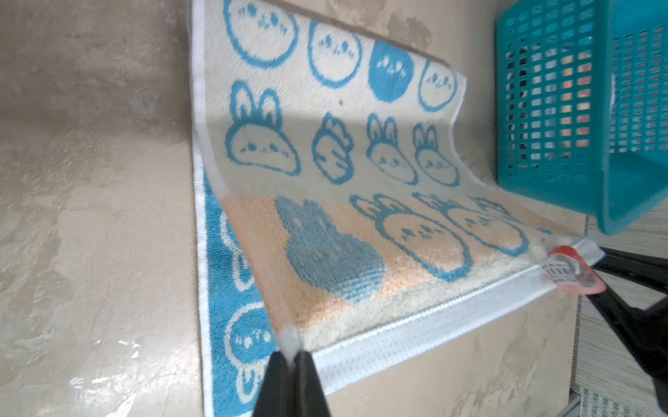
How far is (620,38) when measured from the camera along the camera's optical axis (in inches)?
20.40

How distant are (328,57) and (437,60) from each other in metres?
0.16

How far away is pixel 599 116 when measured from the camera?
0.30m

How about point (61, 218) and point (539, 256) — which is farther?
point (539, 256)

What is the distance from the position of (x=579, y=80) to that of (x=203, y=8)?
33.5cm

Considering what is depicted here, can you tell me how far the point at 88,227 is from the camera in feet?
0.47

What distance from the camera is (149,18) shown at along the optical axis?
15.2 centimetres

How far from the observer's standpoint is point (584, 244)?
22.8cm

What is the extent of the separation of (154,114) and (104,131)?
0.091 ft

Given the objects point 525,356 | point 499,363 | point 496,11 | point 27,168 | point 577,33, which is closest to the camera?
point 27,168

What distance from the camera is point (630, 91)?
1.708ft

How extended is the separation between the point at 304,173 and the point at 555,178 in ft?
0.97

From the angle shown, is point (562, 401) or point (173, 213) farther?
point (562, 401)

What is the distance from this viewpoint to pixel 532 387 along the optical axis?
1.719 ft

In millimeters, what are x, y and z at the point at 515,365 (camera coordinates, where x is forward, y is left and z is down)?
(479, -261, 215)

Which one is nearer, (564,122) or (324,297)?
(324,297)

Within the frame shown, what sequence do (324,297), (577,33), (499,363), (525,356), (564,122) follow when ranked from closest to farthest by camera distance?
(324,297)
(577,33)
(564,122)
(499,363)
(525,356)

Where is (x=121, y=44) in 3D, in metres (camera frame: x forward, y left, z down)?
(0.145, 0.118, -0.085)

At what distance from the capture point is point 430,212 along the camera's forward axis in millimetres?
203

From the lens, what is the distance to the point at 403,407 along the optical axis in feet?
1.06

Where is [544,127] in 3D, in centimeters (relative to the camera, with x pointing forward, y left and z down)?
(34.2, -21.7, -8.0)

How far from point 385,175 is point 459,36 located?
0.665 ft

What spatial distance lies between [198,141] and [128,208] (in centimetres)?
5.4
